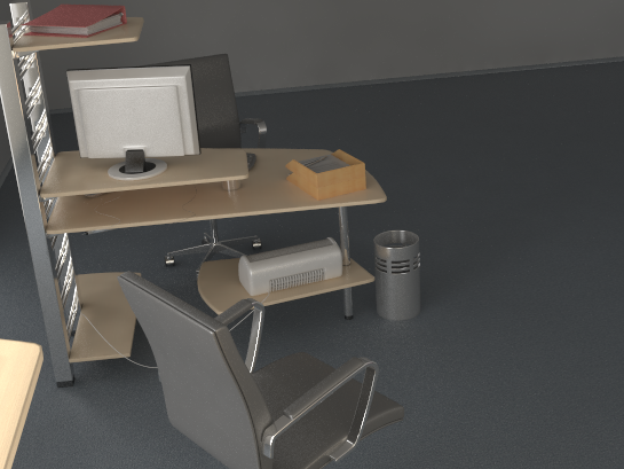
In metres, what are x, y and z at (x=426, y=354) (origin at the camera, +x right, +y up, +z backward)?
(0.50, -0.52, -4.43)

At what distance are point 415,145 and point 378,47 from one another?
1768 millimetres

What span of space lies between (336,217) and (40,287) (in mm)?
2213

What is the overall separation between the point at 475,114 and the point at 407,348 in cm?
356

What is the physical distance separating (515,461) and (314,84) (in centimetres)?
543

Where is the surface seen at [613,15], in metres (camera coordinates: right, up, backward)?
(2.53, 1.83, -8.66)

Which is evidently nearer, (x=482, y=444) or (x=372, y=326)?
(x=482, y=444)

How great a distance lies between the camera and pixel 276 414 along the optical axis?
10.2 feet

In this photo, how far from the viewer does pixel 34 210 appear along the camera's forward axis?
4037 mm

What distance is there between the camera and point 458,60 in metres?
8.68

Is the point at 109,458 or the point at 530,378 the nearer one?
the point at 109,458

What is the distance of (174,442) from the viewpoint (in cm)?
393

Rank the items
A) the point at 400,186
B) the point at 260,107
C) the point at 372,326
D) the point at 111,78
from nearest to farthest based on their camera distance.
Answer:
the point at 111,78, the point at 372,326, the point at 400,186, the point at 260,107

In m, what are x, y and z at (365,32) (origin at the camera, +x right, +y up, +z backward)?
(0.45, 1.68, -8.51)

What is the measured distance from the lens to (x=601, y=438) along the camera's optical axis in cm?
378

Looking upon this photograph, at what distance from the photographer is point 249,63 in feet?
27.9

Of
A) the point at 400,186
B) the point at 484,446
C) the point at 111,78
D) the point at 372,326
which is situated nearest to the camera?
the point at 484,446

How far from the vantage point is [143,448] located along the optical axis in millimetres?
3895

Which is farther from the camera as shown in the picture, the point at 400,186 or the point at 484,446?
the point at 400,186

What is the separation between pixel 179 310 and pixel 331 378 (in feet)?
1.57

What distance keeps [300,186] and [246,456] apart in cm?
174

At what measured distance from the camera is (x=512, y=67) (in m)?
8.74

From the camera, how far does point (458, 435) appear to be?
3856 millimetres
